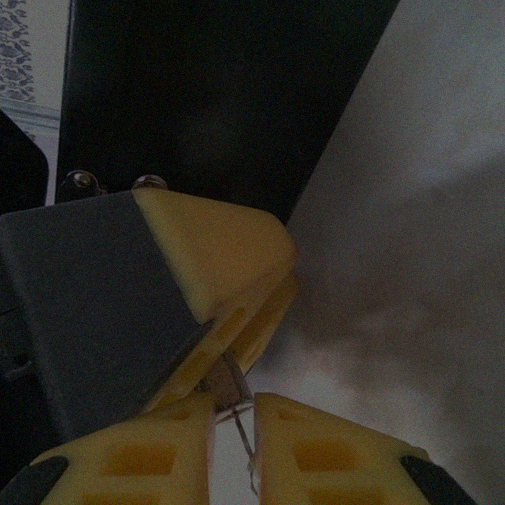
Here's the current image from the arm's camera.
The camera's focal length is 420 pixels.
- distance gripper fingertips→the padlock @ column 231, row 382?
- Measured at the fingertips, my distance to the padlock @ column 231, row 382 is 0.8 cm.
